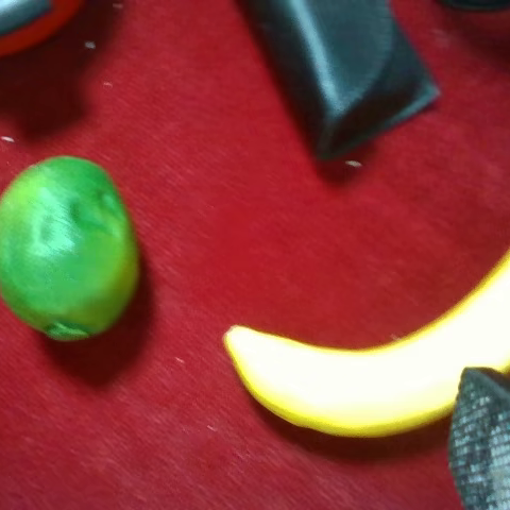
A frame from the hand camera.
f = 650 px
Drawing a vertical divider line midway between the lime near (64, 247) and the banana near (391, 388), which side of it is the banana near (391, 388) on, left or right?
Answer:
right
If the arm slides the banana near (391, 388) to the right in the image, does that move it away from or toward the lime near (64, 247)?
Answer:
away from
